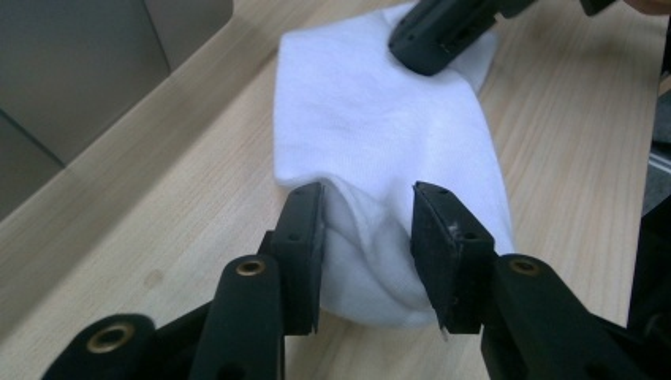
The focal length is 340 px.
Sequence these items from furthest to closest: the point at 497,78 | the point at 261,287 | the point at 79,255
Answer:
the point at 497,78, the point at 79,255, the point at 261,287

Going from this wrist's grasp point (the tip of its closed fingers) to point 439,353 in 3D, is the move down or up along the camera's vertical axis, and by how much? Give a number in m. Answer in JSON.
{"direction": "down", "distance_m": 0.048}

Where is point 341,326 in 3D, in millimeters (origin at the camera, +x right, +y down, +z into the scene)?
(2, 46, 116)

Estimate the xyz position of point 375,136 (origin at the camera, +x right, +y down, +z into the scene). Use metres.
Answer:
(0.014, -0.019, 0.120)

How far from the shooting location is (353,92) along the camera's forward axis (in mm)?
136

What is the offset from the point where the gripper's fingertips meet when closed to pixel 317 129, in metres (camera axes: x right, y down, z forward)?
(-0.016, -0.028, 0.004)

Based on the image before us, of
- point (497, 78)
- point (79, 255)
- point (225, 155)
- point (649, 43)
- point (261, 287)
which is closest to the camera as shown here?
point (261, 287)

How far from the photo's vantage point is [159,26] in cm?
13.6

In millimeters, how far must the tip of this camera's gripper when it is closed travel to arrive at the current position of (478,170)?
42

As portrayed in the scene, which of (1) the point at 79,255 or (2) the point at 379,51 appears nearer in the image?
(1) the point at 79,255

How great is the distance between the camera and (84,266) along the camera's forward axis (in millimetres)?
117

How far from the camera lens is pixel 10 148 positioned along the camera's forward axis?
0.354 feet

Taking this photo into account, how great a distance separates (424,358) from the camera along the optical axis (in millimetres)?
114

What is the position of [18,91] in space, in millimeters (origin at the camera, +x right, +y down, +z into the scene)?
(-94, -29, 101)

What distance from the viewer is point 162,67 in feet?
0.493

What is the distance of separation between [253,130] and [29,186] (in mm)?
82

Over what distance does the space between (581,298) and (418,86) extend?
105 mm

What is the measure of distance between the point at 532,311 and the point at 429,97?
10.5 centimetres

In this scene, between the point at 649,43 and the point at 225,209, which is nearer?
the point at 225,209

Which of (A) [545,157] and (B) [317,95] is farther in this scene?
(A) [545,157]

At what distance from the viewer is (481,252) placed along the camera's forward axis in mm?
70

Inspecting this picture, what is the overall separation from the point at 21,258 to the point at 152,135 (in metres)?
0.062

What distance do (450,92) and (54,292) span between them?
16.5 cm

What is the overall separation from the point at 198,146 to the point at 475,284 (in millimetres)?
119

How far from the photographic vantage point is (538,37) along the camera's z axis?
0.203 m

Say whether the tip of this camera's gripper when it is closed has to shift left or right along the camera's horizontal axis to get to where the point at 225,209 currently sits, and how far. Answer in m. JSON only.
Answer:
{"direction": "left", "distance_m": 0.052}

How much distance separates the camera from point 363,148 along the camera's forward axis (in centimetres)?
11.5
